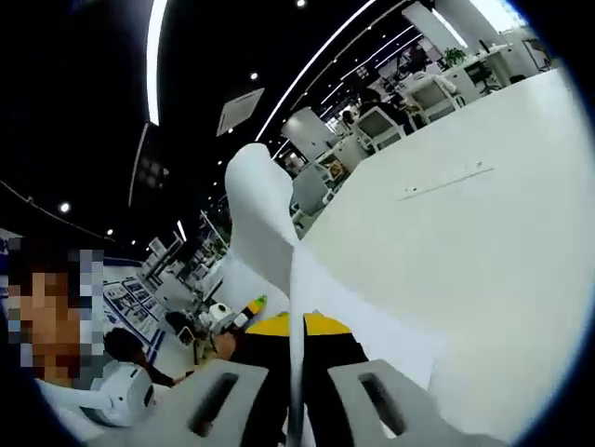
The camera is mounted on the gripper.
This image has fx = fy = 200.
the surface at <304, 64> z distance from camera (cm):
309.6
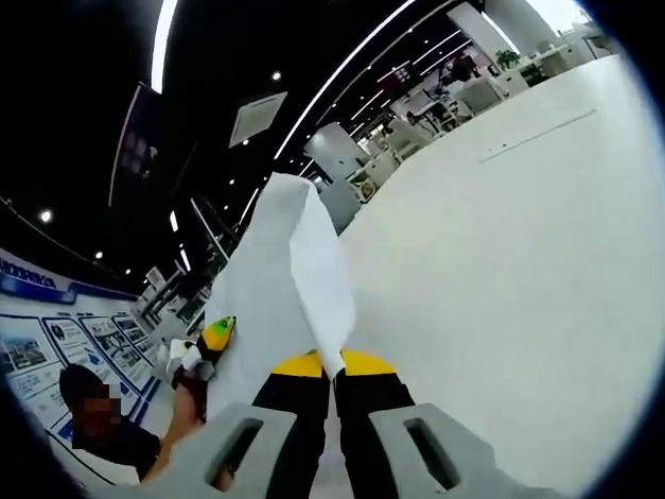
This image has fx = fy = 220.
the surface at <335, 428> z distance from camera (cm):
13.1
